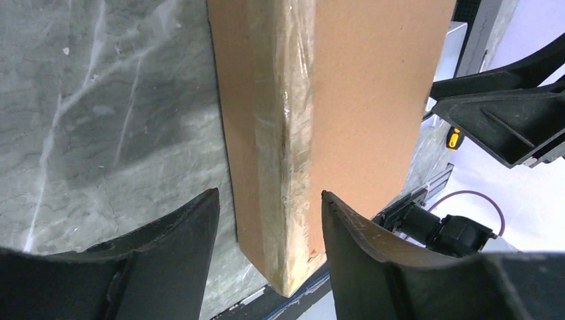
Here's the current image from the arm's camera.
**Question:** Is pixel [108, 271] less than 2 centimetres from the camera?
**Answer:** No

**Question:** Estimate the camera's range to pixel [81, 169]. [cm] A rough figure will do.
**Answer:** 14

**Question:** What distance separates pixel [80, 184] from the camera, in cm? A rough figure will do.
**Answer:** 15

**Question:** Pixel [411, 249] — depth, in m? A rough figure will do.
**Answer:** 0.08

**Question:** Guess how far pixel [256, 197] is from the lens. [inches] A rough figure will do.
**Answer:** 7

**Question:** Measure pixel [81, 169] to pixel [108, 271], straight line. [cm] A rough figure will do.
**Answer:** 12

